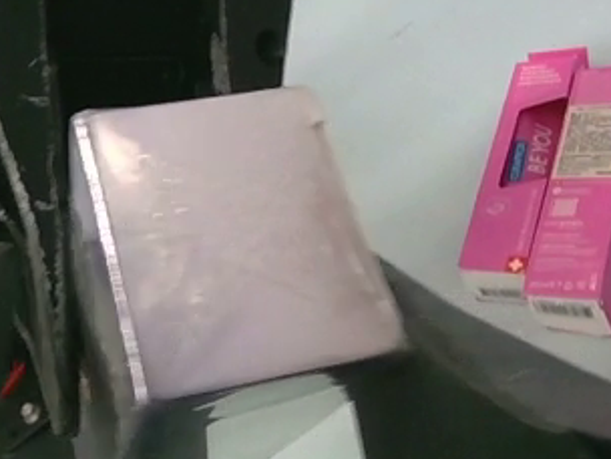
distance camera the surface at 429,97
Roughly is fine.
I'd say 0.58 metres.
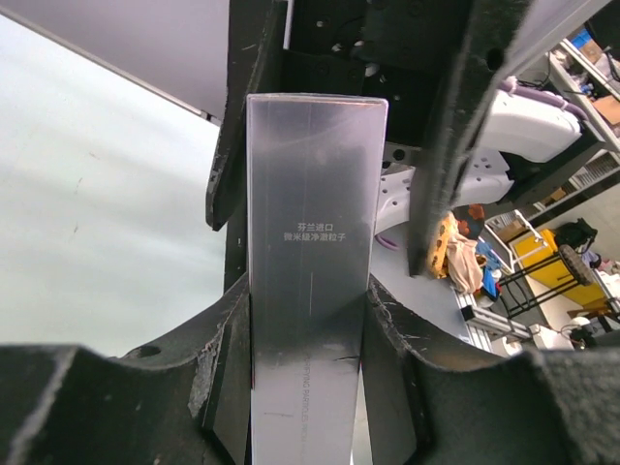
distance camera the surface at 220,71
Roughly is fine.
I'd say 0.62 metres.
